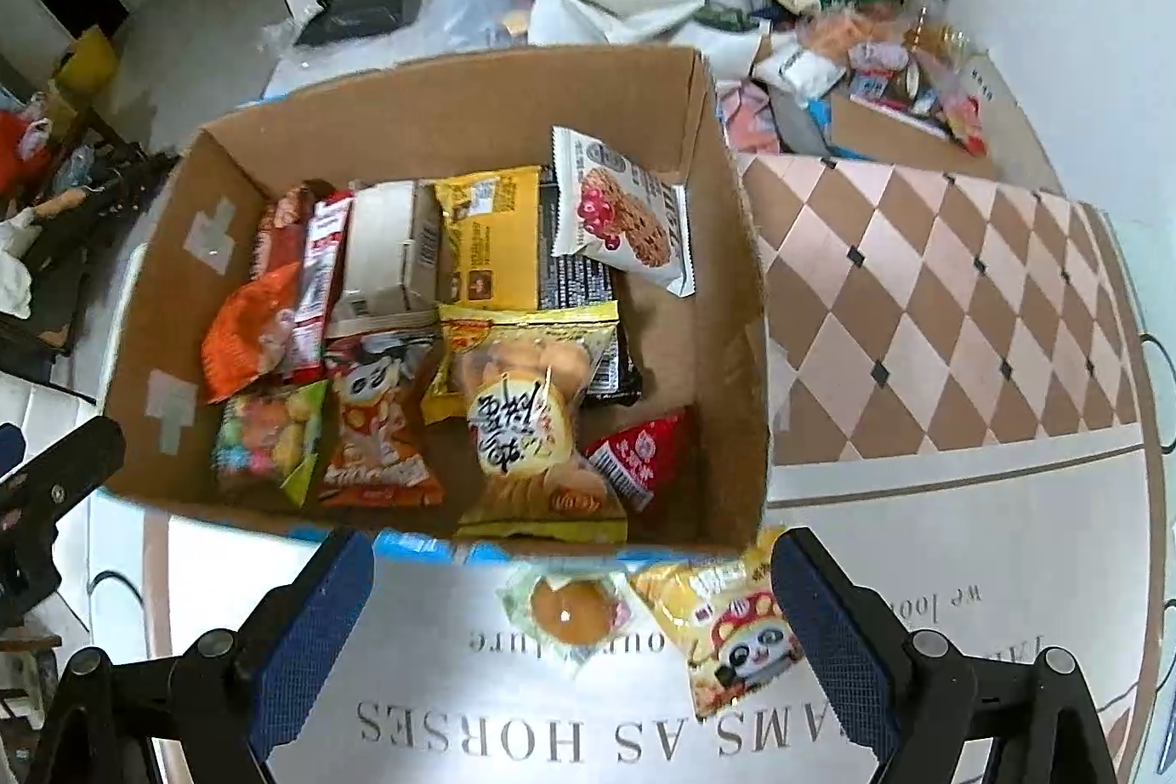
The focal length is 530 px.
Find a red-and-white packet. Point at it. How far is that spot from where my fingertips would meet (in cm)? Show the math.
Where the fingertips would meet: pixel (575, 530), depth ≈ 12.9 cm
Red-and-white packet: pixel (642, 456), depth ≈ 24.3 cm
Forward = object depth - fingertip depth = 24.3 - 12.9 = 11.4 cm
Right of the fingertips ≈ 3.2 cm
Down from the fingertips ≈ -0.4 cm
Straight-line distance = √(forward² + right² + down²) = √(11.4² + 3.2² + (-0.4)²) = 11.8 cm
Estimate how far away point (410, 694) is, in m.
0.263
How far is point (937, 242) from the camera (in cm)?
31.1
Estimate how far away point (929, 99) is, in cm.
64.8
